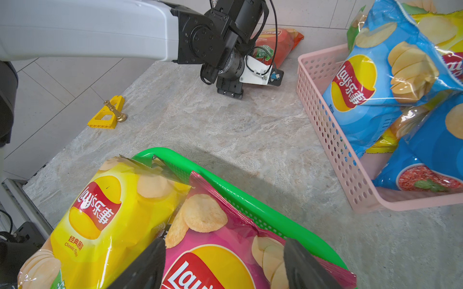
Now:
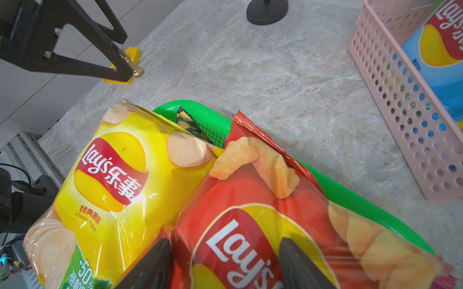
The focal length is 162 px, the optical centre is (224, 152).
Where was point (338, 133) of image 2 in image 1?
[290, 163]
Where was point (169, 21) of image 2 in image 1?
[151, 71]
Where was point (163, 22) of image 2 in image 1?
[145, 72]
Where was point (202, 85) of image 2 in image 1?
[179, 127]
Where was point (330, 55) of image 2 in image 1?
[282, 97]
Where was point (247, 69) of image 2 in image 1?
[216, 111]
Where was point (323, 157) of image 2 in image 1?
[279, 184]
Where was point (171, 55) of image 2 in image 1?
[152, 101]
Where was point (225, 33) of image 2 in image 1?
[198, 81]
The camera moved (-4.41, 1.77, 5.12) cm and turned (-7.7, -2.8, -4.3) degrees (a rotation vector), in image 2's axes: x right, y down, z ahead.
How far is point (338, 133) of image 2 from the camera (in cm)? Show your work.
Same point in image 1: (290, 163)
Lens distortion: small
Without the rotation = (290, 163) rotated by (7.7, 2.8, 4.3) degrees = (299, 147)
Parallax in x = 299 - 338 = -39 px
Pixels from centre = 299 - 224 = 75 px
Depth = (focal length × move right - pixels from centre × move ahead) / parallax = (162 × (-4.41) - 75 × 5.12) / (-39) = (-714.42 - 384) / (-39) = -1098.42 / (-39) = 28.2 cm
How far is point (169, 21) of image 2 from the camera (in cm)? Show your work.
Same point in image 1: (151, 71)
Lens distortion: small, but non-square pixels can throw off triangulation
Depth by eye ≈ 56.1 cm
